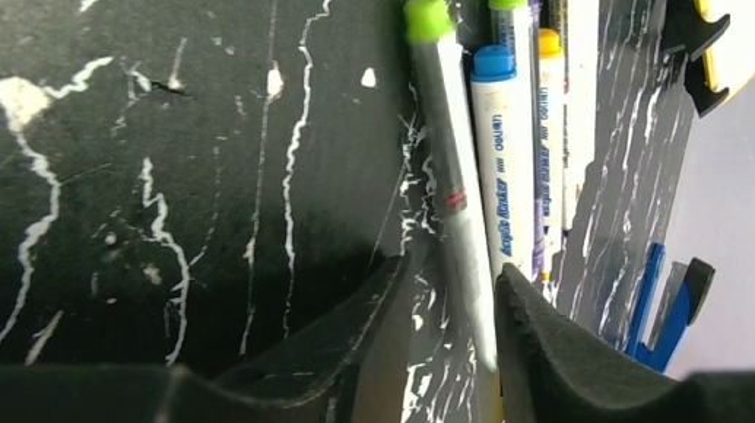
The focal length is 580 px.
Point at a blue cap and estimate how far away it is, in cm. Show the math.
Pixel: (494, 66)
Endpoints: (473, 63), (513, 63)
Size in pixels = 513 − 473 = 40 px
True size ≈ 1.1 cm
Depth = focal length × true size / size in pixels = 580 × 1.1 / 40 = 15.9 cm
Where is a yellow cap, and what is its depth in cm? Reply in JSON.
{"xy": [549, 44], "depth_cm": 18.3}
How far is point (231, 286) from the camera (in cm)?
10.3
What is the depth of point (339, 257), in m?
0.129
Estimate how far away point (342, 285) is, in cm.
13.2
